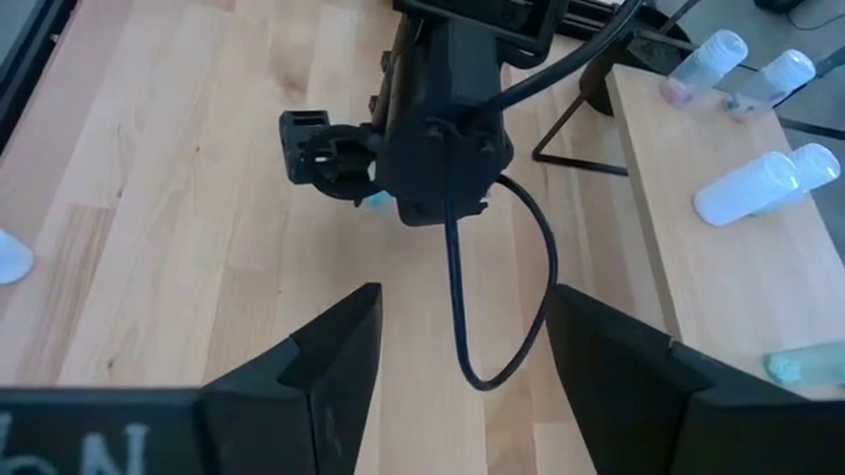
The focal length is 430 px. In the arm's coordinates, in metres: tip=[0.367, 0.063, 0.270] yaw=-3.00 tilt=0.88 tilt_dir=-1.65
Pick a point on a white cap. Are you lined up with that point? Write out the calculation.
White cap: pixel (722, 52)
Going straight down, the gripper lands at: (348, 412)
Gap right in the picture ~ 0.268 m
Gap up in the picture ~ 0.267 m
Picture right, in the arm's axes = (cos(yaw), sin(yaw)) = (cos(-3.00), sin(-3.00)) = (-0.990, -0.141)
Picture up, in the arm's axes = (-sin(yaw), cos(yaw)) = (0.141, -0.990)
Move = gap right * picture right + gap up * picture up = 0.268 * (-0.990, -0.141) + 0.267 * (0.141, -0.990) = (-0.228, -0.302) m
New position = tip + move = (0.367, 0.063) + (-0.228, -0.302) = (0.139, -0.239) m
Length of the move = sqrt((-0.228)**2 + (-0.302)**2) = 0.378 m
Lined up (within 0.02 m)? 0.378 >= 0.02, so no
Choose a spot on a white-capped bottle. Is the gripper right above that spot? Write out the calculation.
White-capped bottle: pixel (758, 184)
Going straight down, the gripper lands at: (348, 412)
Gap right in the picture ~ 0.265 m
Gap up in the picture ~ 0.142 m
Picture right, in the arm's axes = (cos(yaw), sin(yaw)) = (cos(-3.00), sin(-3.00)) = (-0.990, -0.141)
Picture up, in the arm's axes = (-sin(yaw), cos(yaw)) = (0.141, -0.990)
Move = gap right * picture right + gap up * picture up = 0.265 * (-0.990, -0.141) + 0.142 * (0.141, -0.990) = (-0.242, -0.178) m
New position = tip + move = (0.367, 0.063) + (-0.242, -0.178) = (0.125, -0.115) m
Length of the move = sqrt((-0.242)**2 + (-0.178)**2) = 0.300 m
Lined up (within 0.02 m)? 0.300 >= 0.02, so no
